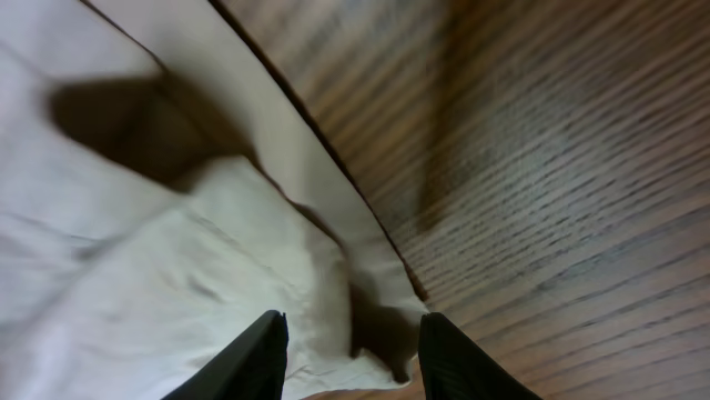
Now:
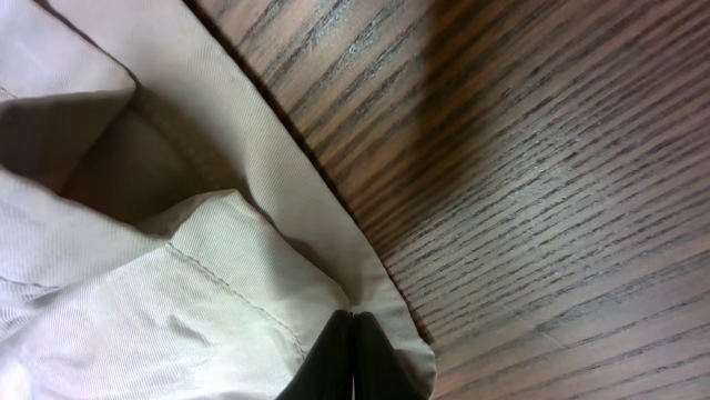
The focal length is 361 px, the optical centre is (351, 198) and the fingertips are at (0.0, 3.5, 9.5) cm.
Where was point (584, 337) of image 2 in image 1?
[580, 295]
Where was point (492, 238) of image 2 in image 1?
[497, 203]
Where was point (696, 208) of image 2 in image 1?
[681, 172]
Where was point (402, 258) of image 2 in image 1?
[415, 223]
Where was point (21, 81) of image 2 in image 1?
[65, 65]
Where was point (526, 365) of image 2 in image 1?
[527, 323]
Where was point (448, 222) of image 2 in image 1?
[458, 190]
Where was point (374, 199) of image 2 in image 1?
[389, 169]
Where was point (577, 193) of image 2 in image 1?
[574, 161]
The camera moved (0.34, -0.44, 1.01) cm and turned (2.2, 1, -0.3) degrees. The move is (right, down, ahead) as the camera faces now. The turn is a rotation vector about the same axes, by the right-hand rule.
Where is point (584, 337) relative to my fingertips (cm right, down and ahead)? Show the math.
In image 1: (580, 295)
Lens distortion: small
With the camera's turn undone = (580, 295) rotated by (-2.2, -1, 0.3) degrees = (573, 310)
Parallax in y = 310 - 337 = -27 px
Pixels from centre = 310 - 198 = 112 px
Depth = (focal length * move down - pixels from centre * move ahead) / parallax = (361 * (-0.44) - 112 * 1.01) / (-27) = (-158.84 - 113.12) / (-27) = -271.96 / (-27) = 10.1 cm
Right of the camera = (x - centre x) * depth / focal length = (584 - 351) * 10.1 / 361 = 6.5 cm
Down from the camera = (y - centre y) * depth / focal length = (337 - 198) * 10.1 / 361 = 3.9 cm
From the fingertips = (right, down, depth) - fingertips = (6.5, 3.9, 10.1) - (0.0, 3.5, 9.5) = (6.5, 0.4, 0.6) cm
Would closing now pinch that exact spot? no
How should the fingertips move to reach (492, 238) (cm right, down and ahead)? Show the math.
In image 1: (497, 203)
Lens distortion: small
With the camera's turn undone = (497, 203) rotated by (-2.2, -1, 0.3) degrees = (490, 218)
Parallax in y = 218 - 238 = -20 px
Pixels from centre = 218 - 198 = 20 px
Depth = (focal length * move down - pixels from centre * move ahead) / parallax = (361 * (-0.44) - 20 * 1.01) / (-20) = (-158.84 - 20.2) / (-20) = -179.04 / (-20) = 9.0 cm
Right of the camera = (x - centre x) * depth / focal length = (492 - 351) * 9.0 / 361 = 3.5 cm
Down from the camera = (y - centre y) * depth / focal length = (238 - 198) * 9.0 / 361 = 1.0 cm
From the fingertips = (right, down, depth) - fingertips = (3.5, 1.0, 9.0) - (0.0, 3.5, 9.5) = (3.5, -2.5, -0.5) cm
Would closing now pinch that exact spot? no
